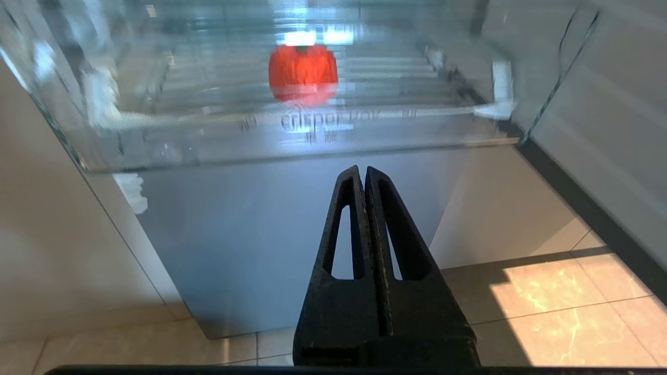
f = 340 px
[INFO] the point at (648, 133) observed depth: 27.7 cm.
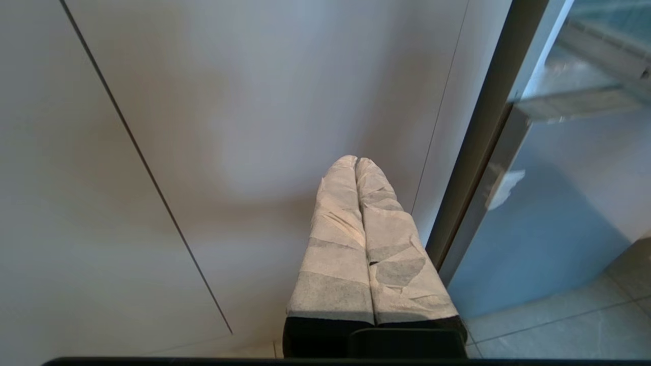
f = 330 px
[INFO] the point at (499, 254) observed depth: 77.1 cm.
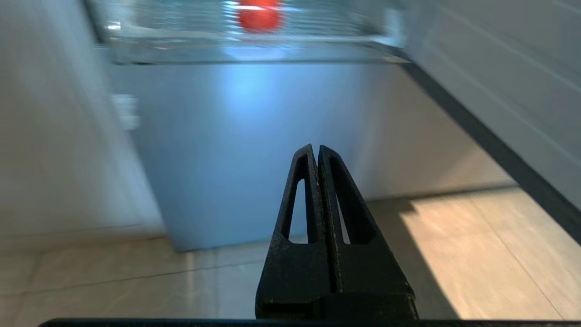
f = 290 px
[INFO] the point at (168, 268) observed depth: 102.5 cm.
